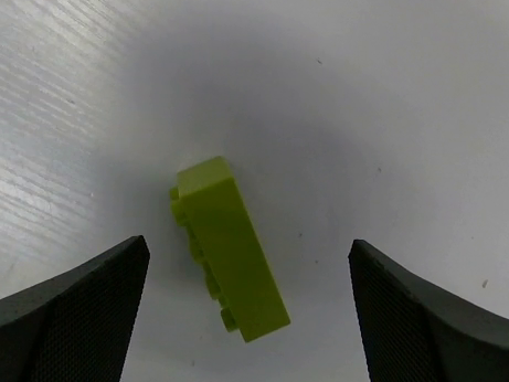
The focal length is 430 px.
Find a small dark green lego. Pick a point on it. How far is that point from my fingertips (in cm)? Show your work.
Where the fingertips would meet: pixel (246, 245), depth ≈ 14.9 cm
Small dark green lego: pixel (207, 202), depth ≈ 14.1 cm
Ahead = object depth - fingertip depth = 14.1 - 14.9 = -0.8 cm
Right of the fingertips ≈ -1.2 cm
Down from the fingertips ≈ -1.5 cm
Total distance = √(ahead² + right² + down²) = √((-0.8)² + (-1.2)² + (-1.5)²) = 2.1 cm
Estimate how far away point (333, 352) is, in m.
0.206
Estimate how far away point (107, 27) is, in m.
0.144
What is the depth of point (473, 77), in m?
0.178
